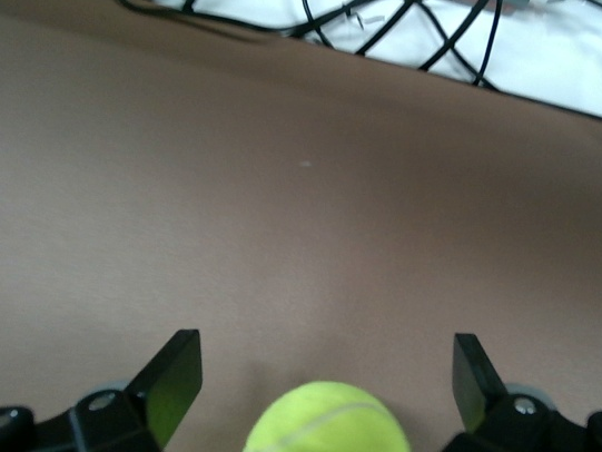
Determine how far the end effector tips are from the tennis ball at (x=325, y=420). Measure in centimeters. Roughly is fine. 3 cm.
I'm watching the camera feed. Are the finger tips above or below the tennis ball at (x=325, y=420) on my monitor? Above.
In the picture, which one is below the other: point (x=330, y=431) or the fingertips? Point (x=330, y=431).
